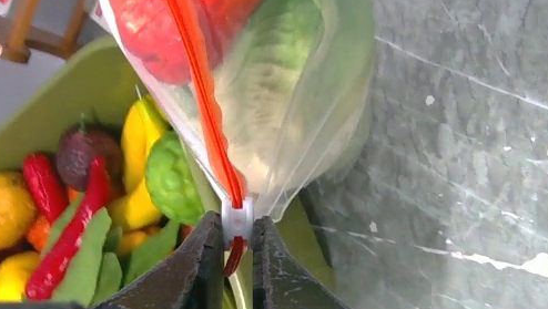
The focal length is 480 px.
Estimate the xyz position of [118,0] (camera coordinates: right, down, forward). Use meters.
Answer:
(-0.062, -0.061, 0.190)

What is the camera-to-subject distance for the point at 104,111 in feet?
1.378

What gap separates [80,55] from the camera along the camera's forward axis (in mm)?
349

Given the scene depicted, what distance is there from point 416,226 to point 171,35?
0.271 m

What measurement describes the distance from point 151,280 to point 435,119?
33.1 centimetres

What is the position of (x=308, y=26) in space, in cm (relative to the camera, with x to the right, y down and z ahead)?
(1.3, -4.9, 18.3)

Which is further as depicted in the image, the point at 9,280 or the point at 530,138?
the point at 9,280

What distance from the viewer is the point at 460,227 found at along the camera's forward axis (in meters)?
0.365

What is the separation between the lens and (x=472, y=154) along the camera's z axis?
365 mm

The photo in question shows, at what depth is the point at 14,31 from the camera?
1.361ft

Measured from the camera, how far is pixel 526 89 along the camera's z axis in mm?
351

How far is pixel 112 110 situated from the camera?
1.394 ft

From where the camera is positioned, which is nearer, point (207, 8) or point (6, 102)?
point (207, 8)

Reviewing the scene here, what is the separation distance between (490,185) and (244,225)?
276 mm

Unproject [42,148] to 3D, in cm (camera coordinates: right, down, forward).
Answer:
(-21.6, -0.5, 44.1)

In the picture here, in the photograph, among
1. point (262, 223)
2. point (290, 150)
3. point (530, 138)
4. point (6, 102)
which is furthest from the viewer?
point (6, 102)

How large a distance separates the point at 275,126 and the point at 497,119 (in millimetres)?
250

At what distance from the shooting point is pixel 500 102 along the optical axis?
359 millimetres

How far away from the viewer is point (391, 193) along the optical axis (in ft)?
1.293

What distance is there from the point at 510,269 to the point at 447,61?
0.164 m

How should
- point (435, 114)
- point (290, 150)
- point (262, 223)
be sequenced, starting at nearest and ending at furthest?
point (262, 223) → point (290, 150) → point (435, 114)

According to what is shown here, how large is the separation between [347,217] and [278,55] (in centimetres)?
25.7

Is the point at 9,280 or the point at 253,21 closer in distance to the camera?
the point at 253,21
